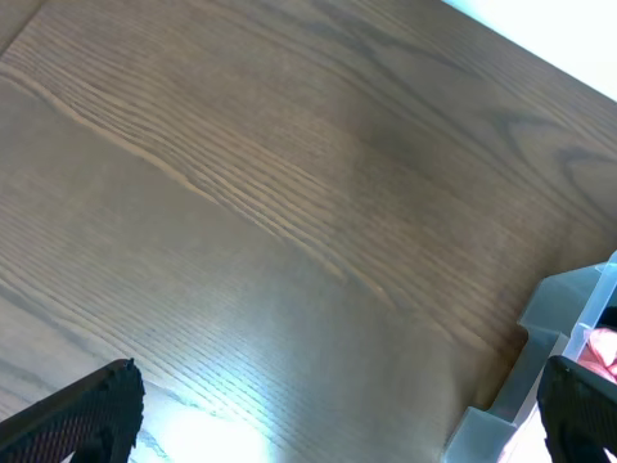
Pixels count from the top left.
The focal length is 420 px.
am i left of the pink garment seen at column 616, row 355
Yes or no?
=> Yes.
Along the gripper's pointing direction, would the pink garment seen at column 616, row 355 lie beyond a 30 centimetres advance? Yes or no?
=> No.
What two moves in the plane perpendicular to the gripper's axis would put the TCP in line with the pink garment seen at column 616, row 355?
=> Right: 23.5 centimetres, down: 16.7 centimetres.
